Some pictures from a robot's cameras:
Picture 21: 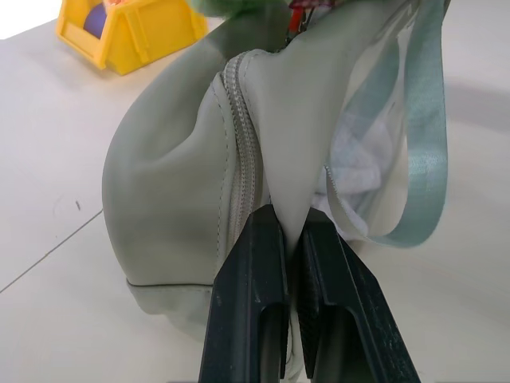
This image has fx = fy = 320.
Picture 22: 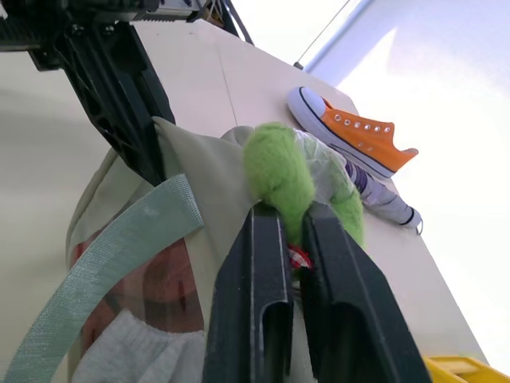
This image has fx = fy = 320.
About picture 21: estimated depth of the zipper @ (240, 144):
9.5 centimeters
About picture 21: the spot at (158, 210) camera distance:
10.7 centimeters
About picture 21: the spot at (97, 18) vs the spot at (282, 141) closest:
The spot at (282, 141)
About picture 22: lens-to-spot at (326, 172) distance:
12.7 centimeters
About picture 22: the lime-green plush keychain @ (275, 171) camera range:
8.6 centimeters
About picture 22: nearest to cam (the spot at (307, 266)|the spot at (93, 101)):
The spot at (307, 266)
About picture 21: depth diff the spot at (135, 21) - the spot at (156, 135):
25.1 centimeters
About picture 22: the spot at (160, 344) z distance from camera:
14.0 centimeters
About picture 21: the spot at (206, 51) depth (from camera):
11.5 centimeters
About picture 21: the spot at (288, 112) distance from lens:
8.4 centimeters
